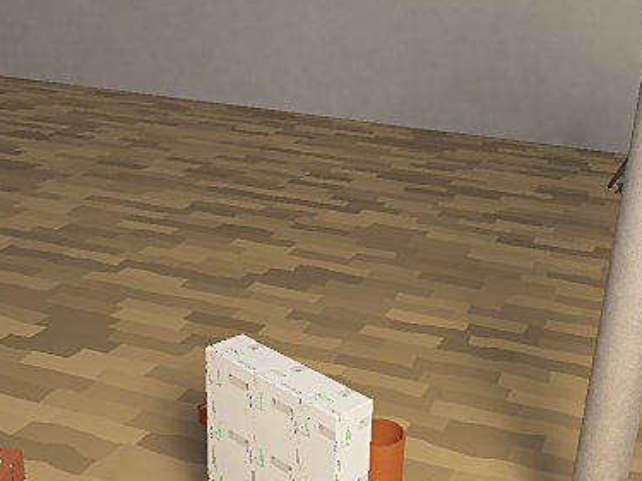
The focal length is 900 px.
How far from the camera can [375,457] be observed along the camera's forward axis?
1.150 metres

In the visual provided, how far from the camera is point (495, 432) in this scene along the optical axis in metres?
1.387

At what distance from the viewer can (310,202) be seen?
250.7cm

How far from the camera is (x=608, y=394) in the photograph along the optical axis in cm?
86.5

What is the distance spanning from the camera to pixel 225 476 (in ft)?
3.289

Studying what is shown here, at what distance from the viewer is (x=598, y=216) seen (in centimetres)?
248.1
